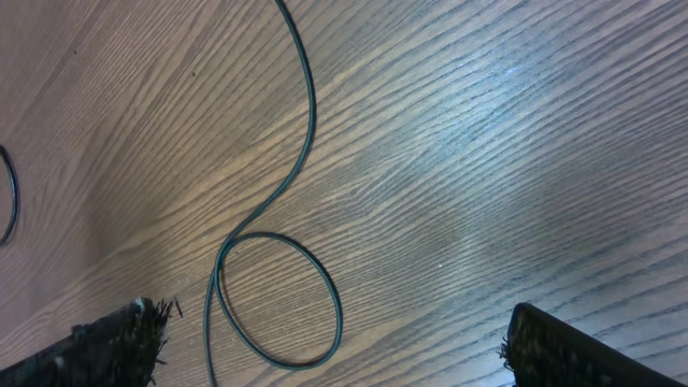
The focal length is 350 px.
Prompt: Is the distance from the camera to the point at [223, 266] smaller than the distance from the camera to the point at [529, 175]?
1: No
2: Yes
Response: 1

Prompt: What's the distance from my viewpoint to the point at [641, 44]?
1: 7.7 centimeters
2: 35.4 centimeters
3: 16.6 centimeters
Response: 3

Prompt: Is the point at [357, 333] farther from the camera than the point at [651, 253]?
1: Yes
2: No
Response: 1

